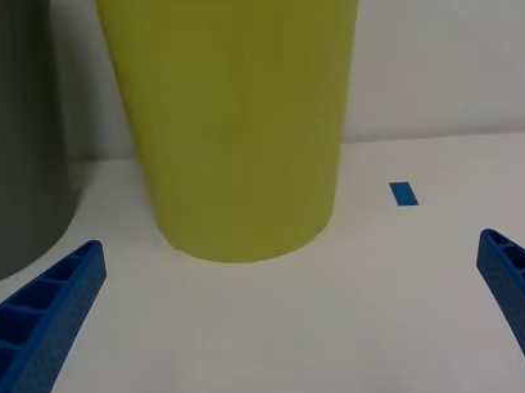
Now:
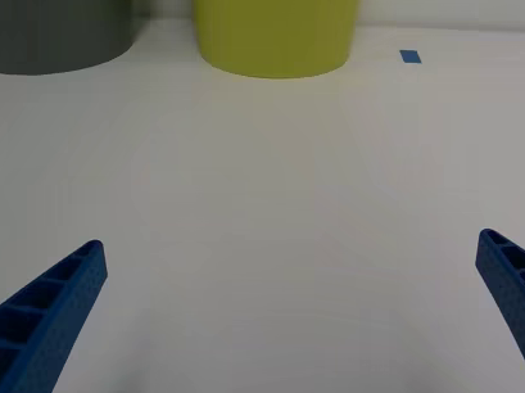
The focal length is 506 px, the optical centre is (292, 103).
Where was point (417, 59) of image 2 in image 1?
[411, 197]
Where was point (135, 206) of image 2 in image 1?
out of view
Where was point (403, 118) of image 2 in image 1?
[414, 318]
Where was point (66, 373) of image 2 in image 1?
out of view
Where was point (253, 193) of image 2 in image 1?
out of view
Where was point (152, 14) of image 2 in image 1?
[98, 154]
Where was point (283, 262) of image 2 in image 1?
out of view
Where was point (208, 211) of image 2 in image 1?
out of view
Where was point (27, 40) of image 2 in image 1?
out of view
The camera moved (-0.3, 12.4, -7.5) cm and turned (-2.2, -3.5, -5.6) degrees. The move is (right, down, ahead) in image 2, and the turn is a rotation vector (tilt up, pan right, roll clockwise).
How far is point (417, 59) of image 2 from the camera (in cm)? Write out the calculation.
Same point in image 1: (411, 197)
Lens distortion: small
With the camera's turn undone = (411, 197) rotated by (2.2, 3.5, 5.6) degrees = (434, 191)
Disparity in y = 191 − 59 = 132 px
Pixels from centre = 191 − 103 = 88 px
Depth = (focal length × move down − pixels from centre × move ahead) / disparity = (506 × 12.4 − 88 × (-7.5)) / 132 = (6274.4 − (-660)) / 132 = 6934.4 / 132 = 52.5 cm
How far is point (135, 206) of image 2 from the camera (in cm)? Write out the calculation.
Same point in image 1: out of view, so can't triangulate
Depth ≈ 29.2 cm
